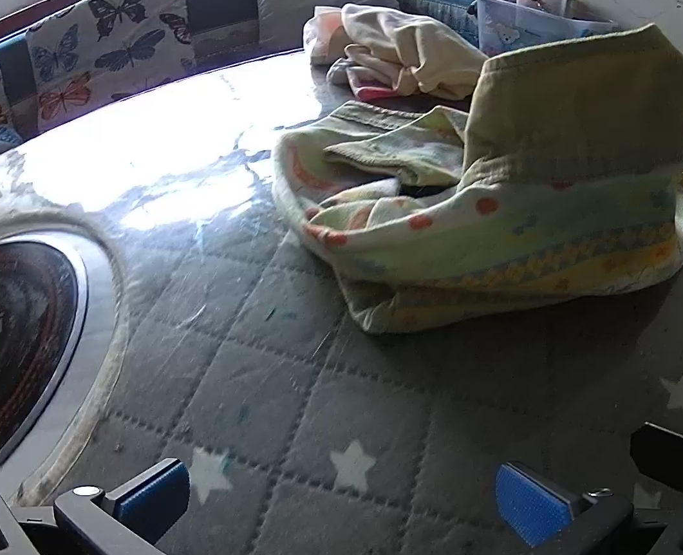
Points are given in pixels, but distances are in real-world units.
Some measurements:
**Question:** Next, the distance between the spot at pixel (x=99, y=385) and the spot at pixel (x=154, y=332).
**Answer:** 1.6 inches

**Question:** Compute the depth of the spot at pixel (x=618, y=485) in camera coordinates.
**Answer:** 6.3 inches

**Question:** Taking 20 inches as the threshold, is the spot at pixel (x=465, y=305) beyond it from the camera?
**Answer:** No

